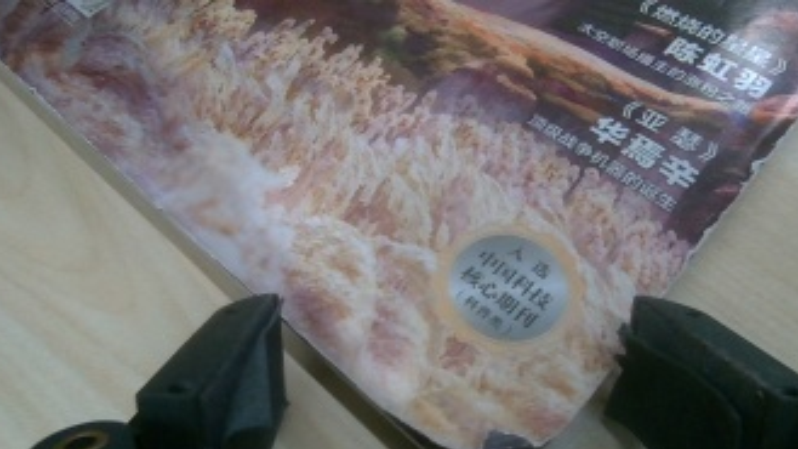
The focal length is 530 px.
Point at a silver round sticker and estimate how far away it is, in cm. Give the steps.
Position in the image: (510, 290)
Edges: (449, 288), (568, 288)
Size in the image = 568 - 449 = 119 px
Real size ≈ 2.7 cm
Distance from the camera = focal length · real size / size in the image = 530 · 2.7 / 119 = 12.0 cm
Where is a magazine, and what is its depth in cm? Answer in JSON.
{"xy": [462, 328], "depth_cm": 11.6}
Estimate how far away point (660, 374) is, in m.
0.086
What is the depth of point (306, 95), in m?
0.161
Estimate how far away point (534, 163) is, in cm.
13.6
